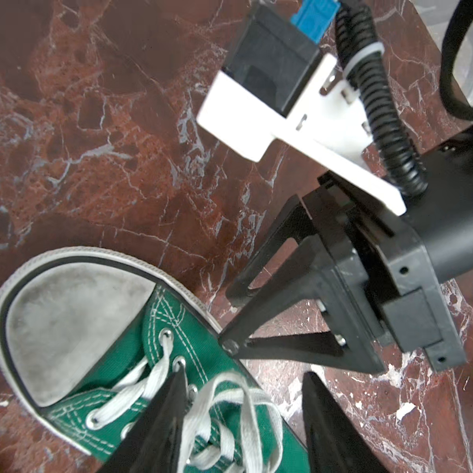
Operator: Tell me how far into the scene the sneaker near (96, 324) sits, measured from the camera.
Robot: In camera coordinates, the sneaker near (96, 324) has a depth of 13.2cm.
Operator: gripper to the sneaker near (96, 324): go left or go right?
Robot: The side of the gripper that the sneaker near (96, 324) is on is the left.
